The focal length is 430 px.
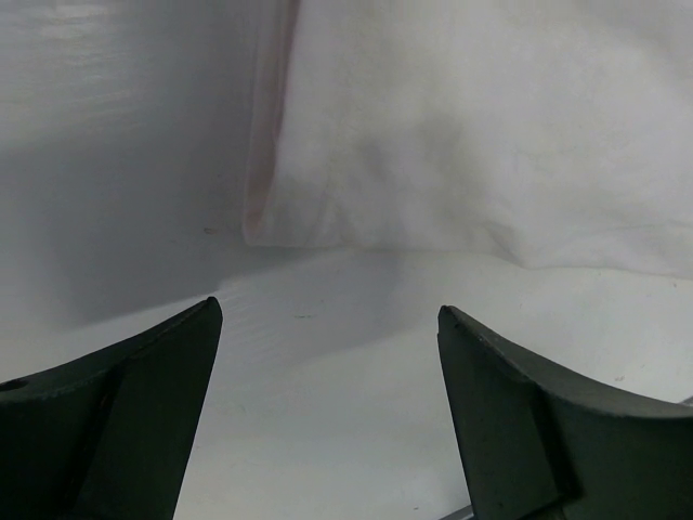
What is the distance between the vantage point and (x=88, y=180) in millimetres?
127

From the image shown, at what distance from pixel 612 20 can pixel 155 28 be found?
16.1 cm

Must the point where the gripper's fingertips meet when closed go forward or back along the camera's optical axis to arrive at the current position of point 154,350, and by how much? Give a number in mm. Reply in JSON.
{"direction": "back", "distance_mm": 49}

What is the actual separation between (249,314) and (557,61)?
0.15m

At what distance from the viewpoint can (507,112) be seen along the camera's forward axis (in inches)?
6.43

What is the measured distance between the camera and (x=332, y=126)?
144mm

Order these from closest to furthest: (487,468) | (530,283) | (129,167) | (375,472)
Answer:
1. (487,468)
2. (129,167)
3. (530,283)
4. (375,472)

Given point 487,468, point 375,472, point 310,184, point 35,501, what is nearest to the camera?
point 35,501

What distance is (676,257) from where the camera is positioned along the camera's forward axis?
0.26 m

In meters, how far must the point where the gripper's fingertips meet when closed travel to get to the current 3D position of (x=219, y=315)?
0.04

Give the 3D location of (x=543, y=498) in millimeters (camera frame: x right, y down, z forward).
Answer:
(34, 41, 72)

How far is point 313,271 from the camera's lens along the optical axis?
0.17 meters

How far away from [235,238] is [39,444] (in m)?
0.10

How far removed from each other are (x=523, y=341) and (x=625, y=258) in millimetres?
74

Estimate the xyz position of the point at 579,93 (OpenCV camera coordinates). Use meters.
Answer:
(0.095, -0.069, 0.170)

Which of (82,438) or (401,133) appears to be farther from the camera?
(401,133)

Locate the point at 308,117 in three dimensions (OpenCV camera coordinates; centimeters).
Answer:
(-1.2, -4.8, 14.0)

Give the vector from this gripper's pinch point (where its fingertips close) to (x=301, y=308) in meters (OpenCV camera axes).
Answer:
(-0.012, 0.001, 0.030)

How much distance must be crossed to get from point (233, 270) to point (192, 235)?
21 millimetres

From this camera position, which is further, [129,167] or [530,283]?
[530,283]

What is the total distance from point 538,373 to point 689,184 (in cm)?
20.8

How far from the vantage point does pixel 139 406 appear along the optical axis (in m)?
0.09

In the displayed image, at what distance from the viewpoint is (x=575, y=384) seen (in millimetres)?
81

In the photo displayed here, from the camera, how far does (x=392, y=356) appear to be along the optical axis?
214 millimetres

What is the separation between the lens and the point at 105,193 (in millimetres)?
131

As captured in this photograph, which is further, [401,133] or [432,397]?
[432,397]

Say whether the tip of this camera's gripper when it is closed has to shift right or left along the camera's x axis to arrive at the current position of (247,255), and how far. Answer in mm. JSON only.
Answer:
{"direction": "left", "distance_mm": 30}
